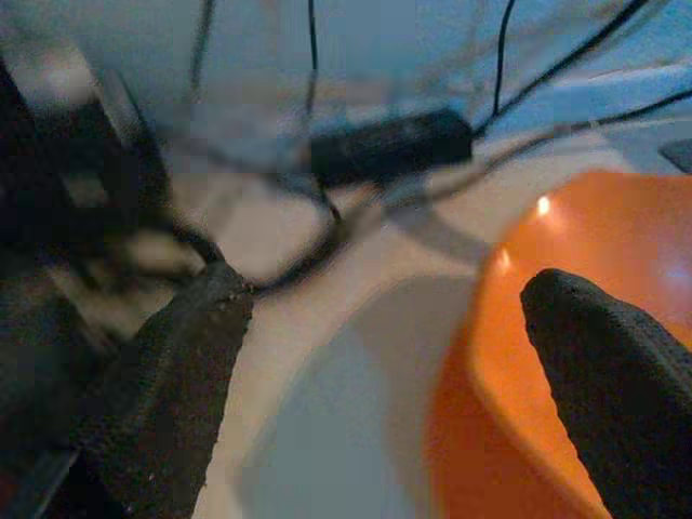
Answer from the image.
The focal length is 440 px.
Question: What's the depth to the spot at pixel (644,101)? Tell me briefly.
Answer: The camera is separated from the spot at pixel (644,101) by 37.5 cm.

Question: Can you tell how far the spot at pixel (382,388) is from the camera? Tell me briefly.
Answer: The depth of the spot at pixel (382,388) is 23.1 cm.

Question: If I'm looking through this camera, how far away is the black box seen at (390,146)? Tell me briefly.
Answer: The estimated depth of the black box seen at (390,146) from the camera is 35.1 cm.

